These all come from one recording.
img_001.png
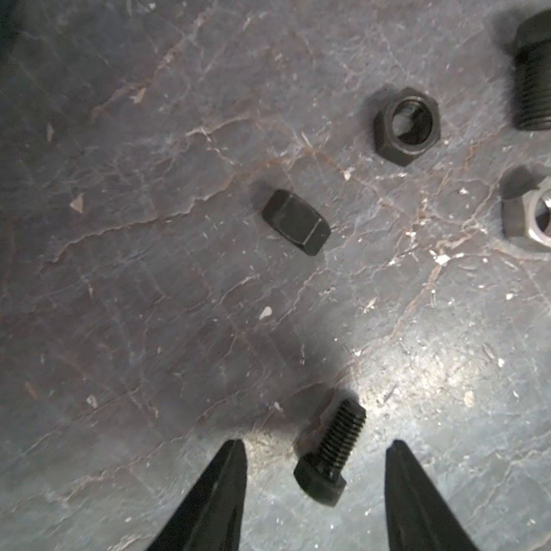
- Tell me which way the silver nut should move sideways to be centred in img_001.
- Left.
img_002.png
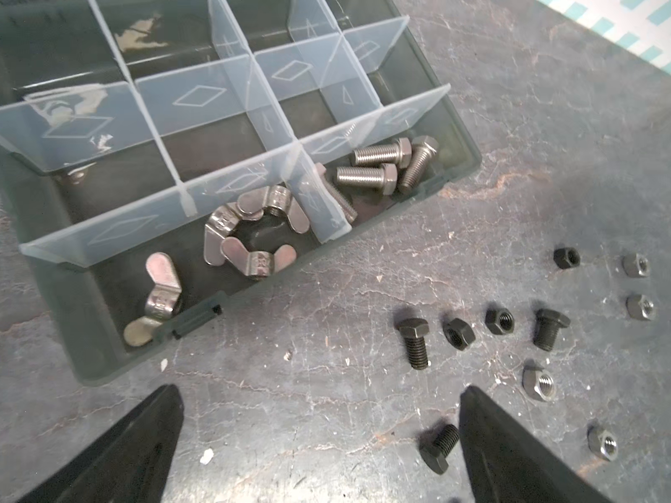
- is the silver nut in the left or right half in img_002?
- Right.
